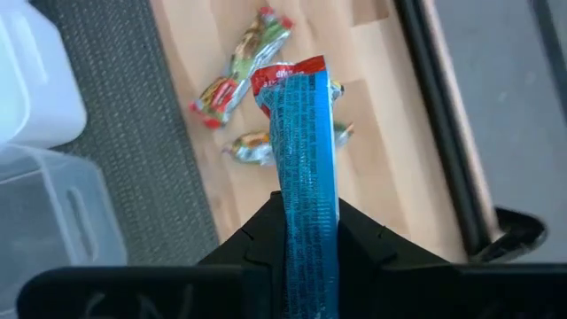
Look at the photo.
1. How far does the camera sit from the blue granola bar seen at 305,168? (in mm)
84
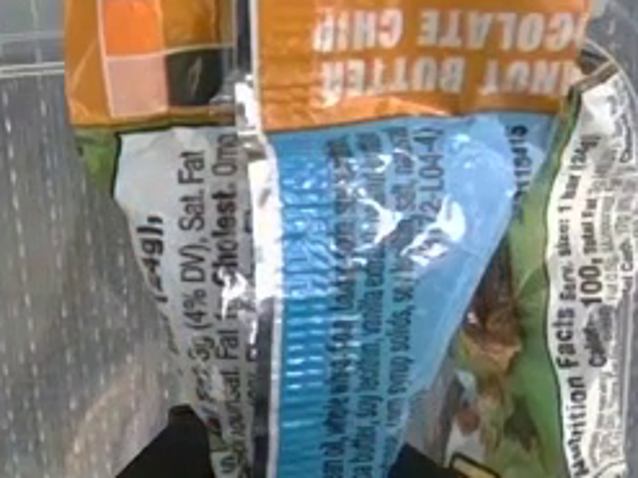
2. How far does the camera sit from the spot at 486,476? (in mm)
157
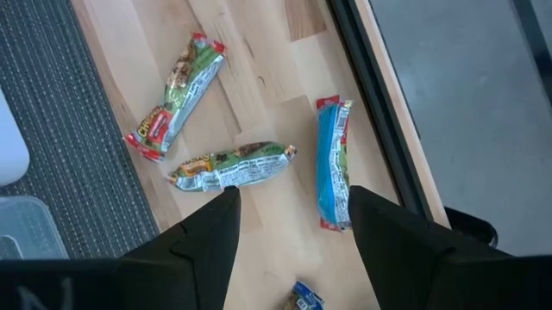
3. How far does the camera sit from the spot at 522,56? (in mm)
1186
